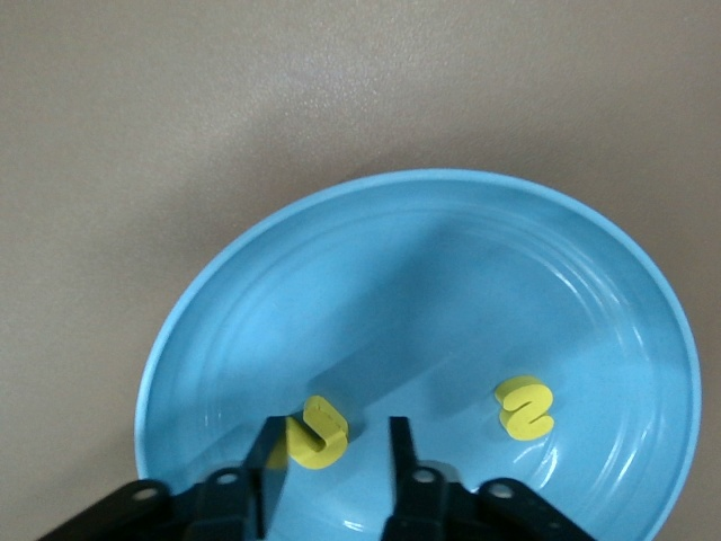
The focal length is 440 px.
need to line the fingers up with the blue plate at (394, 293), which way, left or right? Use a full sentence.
The lateral correction needed for the blue plate is to the right.

